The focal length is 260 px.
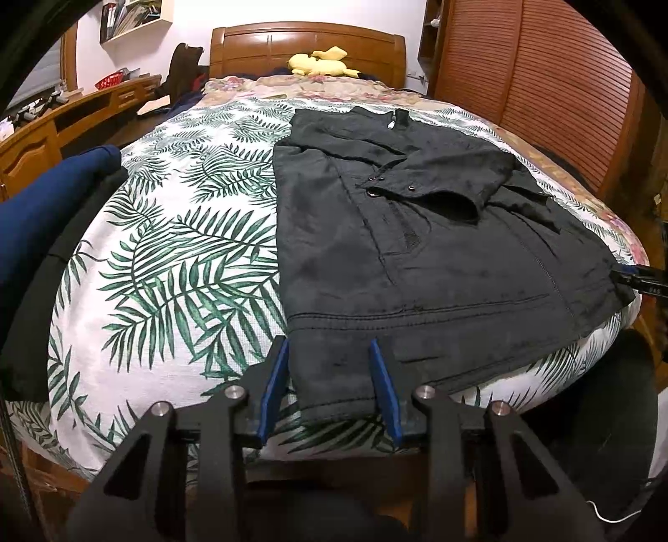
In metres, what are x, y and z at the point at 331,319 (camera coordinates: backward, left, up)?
(-0.126, 0.000, -0.021)

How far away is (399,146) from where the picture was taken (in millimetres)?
385

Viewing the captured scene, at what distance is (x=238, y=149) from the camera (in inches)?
14.02

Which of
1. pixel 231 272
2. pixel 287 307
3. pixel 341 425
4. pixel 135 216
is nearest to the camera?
pixel 341 425

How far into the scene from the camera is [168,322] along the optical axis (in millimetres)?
123

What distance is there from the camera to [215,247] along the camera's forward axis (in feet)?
0.579

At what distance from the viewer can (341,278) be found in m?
0.146

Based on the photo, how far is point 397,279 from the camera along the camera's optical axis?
0.152 metres

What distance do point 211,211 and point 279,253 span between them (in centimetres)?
12.2

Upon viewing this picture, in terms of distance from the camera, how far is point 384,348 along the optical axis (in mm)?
102

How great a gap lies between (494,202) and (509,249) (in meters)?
0.115

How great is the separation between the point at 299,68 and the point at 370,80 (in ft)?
1.593

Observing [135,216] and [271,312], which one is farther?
[135,216]

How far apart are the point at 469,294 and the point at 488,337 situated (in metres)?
0.031

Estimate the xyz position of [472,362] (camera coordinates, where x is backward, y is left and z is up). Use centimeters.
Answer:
(-12.7, -8.2, -5.0)

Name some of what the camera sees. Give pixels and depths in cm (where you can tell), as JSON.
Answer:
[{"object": "leaf-print bed", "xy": [175, 250], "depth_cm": 17.4}, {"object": "blue garment", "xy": [42, 209]}, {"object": "slatted wooden wardrobe", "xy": [543, 84]}, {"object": "black jacket", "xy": [418, 259], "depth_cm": 16.9}, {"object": "wooden desk", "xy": [84, 113]}, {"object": "yellow plush toy", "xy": [322, 63], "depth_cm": 124.7}]

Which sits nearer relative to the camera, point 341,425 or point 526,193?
point 341,425

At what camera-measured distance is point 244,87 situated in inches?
43.35
